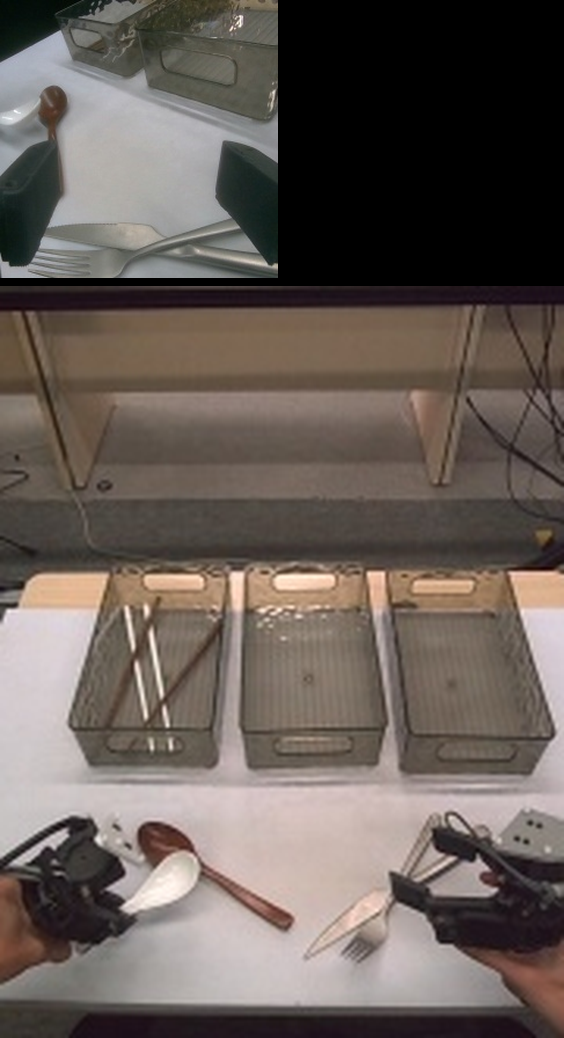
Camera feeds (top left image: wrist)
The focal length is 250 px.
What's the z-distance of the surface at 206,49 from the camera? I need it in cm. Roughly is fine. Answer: Roughly 23 cm
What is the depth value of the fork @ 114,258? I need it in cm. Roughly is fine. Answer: Roughly 17 cm
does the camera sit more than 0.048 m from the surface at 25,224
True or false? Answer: True
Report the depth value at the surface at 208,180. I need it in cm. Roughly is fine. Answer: Roughly 21 cm
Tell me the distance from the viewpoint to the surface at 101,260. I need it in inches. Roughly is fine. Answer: Roughly 7 in
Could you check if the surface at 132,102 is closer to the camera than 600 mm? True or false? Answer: True
